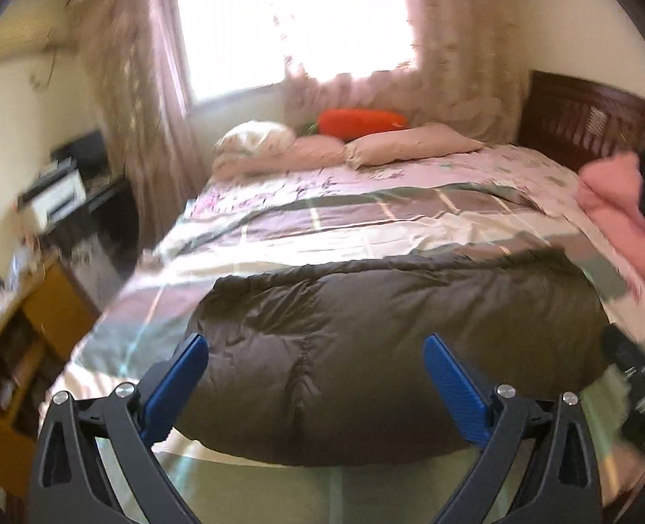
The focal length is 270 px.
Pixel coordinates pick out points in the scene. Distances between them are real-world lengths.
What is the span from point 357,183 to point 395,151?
1.018ft

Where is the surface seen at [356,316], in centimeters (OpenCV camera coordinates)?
(3.3, 5.3, 25.0)

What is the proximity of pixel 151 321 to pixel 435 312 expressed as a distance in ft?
1.819

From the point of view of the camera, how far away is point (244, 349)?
0.263m

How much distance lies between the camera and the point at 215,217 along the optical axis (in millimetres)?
852

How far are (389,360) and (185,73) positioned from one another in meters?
1.870

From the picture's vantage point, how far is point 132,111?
1053 mm

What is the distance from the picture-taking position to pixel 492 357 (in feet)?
0.674

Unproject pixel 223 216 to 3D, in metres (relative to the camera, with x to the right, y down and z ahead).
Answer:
(-0.334, -0.156, 0.843)

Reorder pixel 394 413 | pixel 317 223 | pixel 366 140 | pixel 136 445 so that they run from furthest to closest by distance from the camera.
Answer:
pixel 366 140 → pixel 317 223 → pixel 394 413 → pixel 136 445

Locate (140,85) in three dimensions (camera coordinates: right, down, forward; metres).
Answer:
(-1.074, -1.053, 1.028)

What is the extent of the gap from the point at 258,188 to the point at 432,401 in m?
0.990

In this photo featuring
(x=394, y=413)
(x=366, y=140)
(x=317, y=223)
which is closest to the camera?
(x=394, y=413)

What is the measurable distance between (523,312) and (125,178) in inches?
75.31

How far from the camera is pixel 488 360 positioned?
204 millimetres

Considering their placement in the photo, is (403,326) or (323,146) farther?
(323,146)

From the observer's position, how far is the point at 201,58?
45.60 inches

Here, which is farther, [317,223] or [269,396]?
[317,223]

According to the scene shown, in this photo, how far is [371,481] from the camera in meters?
0.230

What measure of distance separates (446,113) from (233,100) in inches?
50.42

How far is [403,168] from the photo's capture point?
1.001 metres

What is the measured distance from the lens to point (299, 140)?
122.6cm

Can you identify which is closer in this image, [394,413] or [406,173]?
[394,413]
